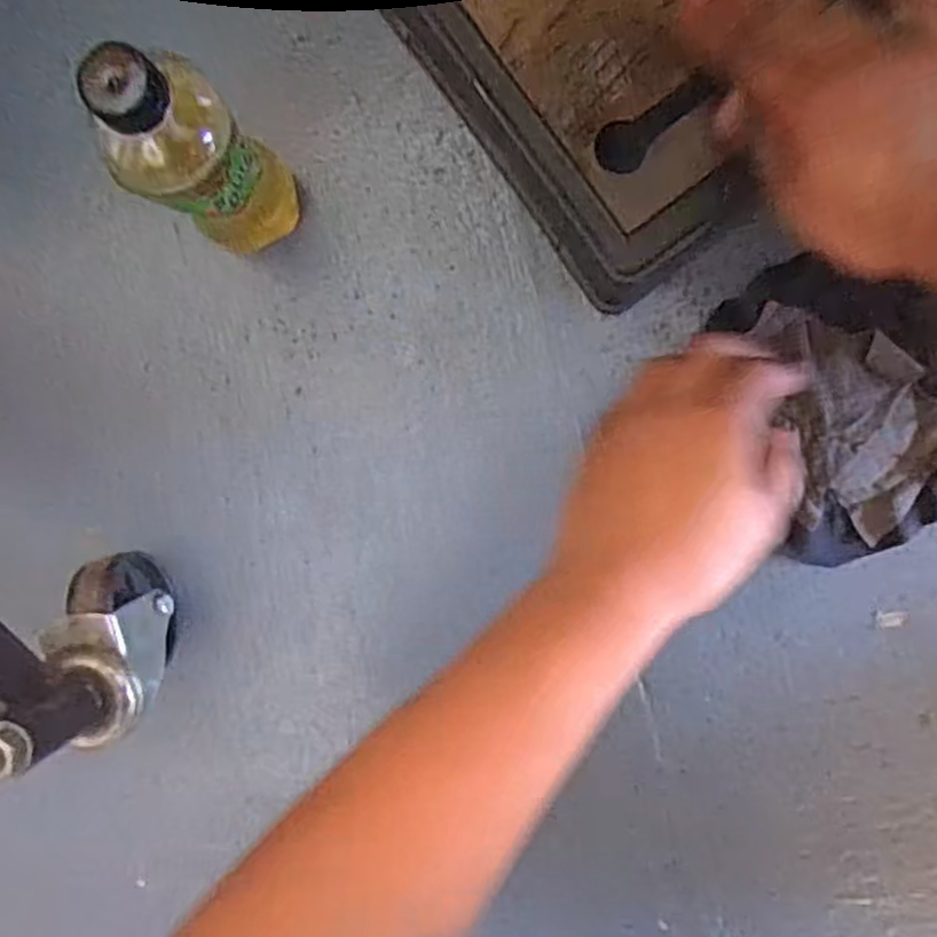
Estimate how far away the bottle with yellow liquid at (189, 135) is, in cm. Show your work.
Endpoints: (88, 51), (269, 247)
Physical span ≈ 12.6 cm
Span in pixels = √((269 - 88)² + (247 - 51)²) = 267 px
Focal length ≈ 780 px
Depth = focal length · physical span / span in pixels = 780 · 12.6 / 267 = 36.8 cm
